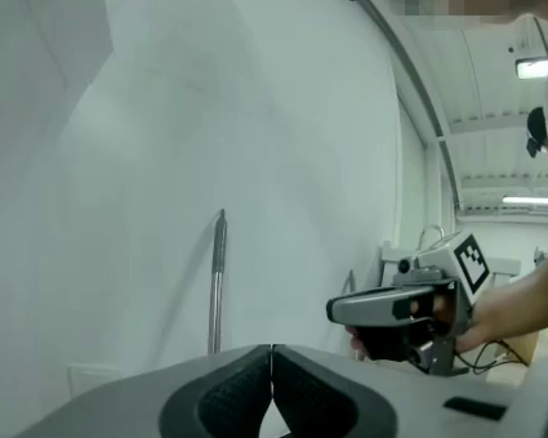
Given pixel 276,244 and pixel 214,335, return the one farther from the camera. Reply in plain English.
The farther one is pixel 276,244.

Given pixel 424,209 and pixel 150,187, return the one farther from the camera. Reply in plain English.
The farther one is pixel 424,209.

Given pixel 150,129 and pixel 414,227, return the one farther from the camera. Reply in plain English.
The farther one is pixel 414,227.

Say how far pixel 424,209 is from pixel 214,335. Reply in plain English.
My estimate is 2.782 meters.

